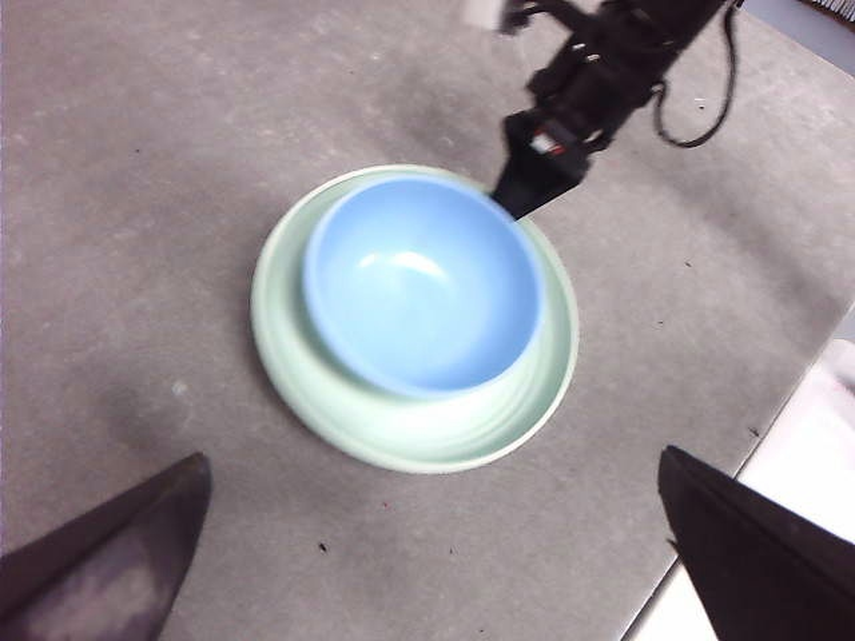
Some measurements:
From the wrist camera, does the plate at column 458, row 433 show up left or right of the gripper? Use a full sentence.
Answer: The plate at column 458, row 433 is positioned to the gripper's right.
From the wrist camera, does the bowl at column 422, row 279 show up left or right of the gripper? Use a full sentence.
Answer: The bowl at column 422, row 279 is positioned to the gripper's left.
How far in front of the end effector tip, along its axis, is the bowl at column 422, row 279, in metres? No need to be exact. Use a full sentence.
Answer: Measured along the approach axis, the fingertips are short of the bowl at column 422, row 279 by 0.30 m.
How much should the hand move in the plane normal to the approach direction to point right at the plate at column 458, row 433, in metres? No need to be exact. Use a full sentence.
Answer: The in-plane displacement from the gripper axis to the plate at column 458, row 433 amounts to 0.01 m right and 0.12 m down.
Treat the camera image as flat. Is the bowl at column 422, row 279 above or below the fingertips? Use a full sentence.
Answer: The bowl at column 422, row 279 appears above the fingertips in the camera image.
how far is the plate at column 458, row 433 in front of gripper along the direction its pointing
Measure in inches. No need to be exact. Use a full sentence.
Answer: Counting only the direction the gripper points, the plate at column 458, row 433 is ahead of the jaw tips by 9 in.
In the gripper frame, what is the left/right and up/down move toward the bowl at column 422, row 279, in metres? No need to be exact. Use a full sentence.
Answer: To line the gripper up with the bowl at column 422, row 279 in its own frame, it should move 0.01 m left and 0.05 m down.
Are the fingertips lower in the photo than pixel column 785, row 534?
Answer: No.
